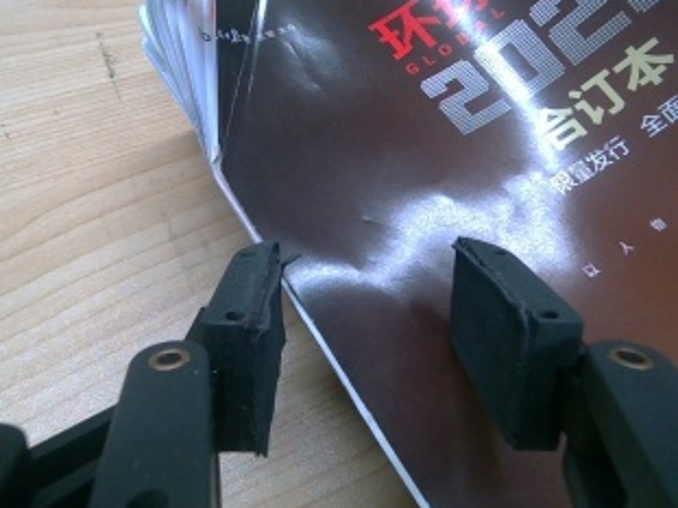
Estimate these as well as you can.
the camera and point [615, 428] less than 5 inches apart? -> yep
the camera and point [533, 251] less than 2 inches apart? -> nope
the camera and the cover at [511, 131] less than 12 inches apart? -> yep
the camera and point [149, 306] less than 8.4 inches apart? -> yep
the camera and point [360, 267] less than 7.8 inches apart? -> yep
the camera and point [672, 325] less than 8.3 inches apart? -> yep
